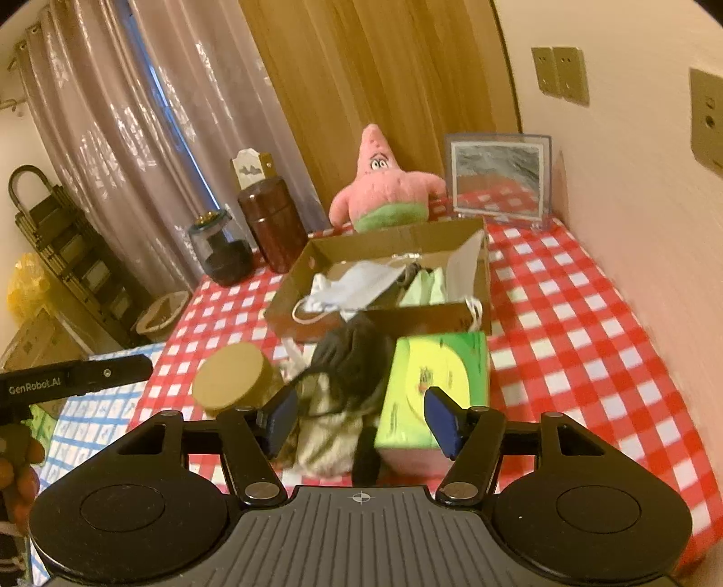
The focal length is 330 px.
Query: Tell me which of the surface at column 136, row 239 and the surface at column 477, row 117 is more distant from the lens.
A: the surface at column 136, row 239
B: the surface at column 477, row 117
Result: A
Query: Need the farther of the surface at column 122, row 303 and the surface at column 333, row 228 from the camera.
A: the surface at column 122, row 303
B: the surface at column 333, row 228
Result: A
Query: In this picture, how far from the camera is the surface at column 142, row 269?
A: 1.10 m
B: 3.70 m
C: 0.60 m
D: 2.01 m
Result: D
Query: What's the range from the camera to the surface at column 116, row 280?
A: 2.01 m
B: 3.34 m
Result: A
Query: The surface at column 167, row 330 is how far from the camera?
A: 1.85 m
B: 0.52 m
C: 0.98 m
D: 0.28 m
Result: A
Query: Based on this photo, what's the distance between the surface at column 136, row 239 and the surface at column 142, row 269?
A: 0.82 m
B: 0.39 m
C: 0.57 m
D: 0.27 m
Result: D
